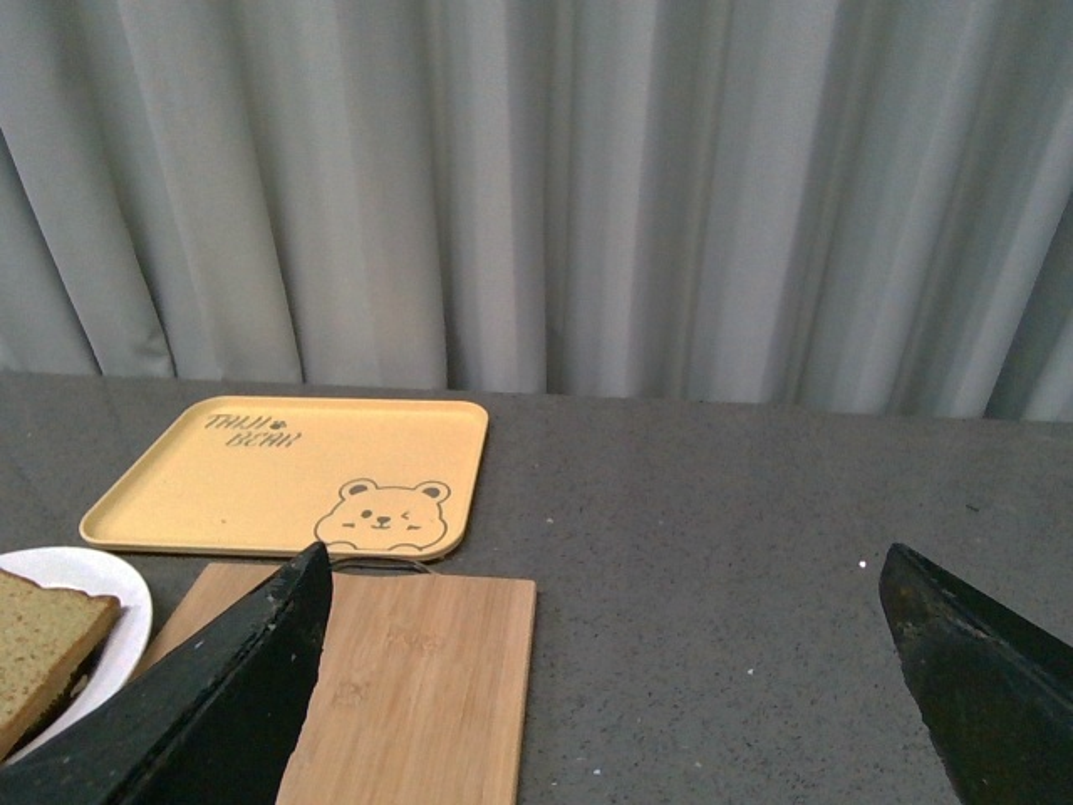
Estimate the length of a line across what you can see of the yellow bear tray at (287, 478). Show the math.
Physical size ≈ 31.1 cm
Edges: (122, 474), (474, 482)
Size in pixels = √((474 - 122)² + (482 - 474)²) = 352 px
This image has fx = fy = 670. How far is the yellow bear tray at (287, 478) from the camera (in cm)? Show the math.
Depth = focal length · physical size / size in pixels = 670 · 31.1 / 352 = 59.2 cm
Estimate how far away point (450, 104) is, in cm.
60.5
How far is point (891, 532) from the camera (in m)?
0.531
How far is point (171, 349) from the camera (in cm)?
74.6
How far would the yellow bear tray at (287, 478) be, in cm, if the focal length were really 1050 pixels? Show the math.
Depth = focal length · physical size / size in pixels = 1050 · 31.1 / 352 = 92.8 cm
